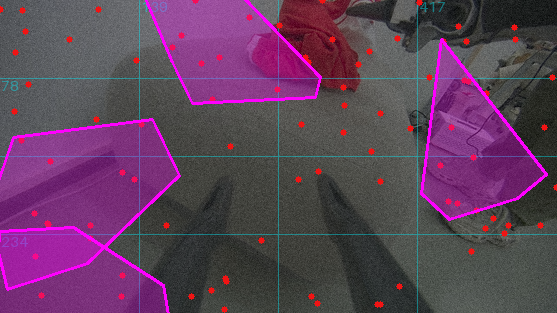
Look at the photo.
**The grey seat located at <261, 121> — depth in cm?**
Close to 29.1 cm.

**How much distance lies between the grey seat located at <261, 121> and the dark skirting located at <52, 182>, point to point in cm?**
They're about 55.9 cm apart.

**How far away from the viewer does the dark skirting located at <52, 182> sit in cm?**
It's about 47.6 cm away.

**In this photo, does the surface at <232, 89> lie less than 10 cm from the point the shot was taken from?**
Nope.

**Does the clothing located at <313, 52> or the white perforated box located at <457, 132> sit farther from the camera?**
It would be the white perforated box.

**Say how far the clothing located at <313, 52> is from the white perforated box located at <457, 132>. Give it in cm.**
I'd say 126.2 cm.

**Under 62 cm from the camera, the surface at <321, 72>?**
Yep.

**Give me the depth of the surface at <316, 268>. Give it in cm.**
It's 33.2 cm away.

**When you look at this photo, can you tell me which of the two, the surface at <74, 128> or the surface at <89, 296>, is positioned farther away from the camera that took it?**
The surface at <74, 128> sits farther back.

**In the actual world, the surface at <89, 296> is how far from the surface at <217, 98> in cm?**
Estimated: 40.8 cm.

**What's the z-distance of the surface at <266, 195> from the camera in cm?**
Approximately 30.6 cm.

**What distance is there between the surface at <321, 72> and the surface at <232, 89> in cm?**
Just about 14.2 cm.

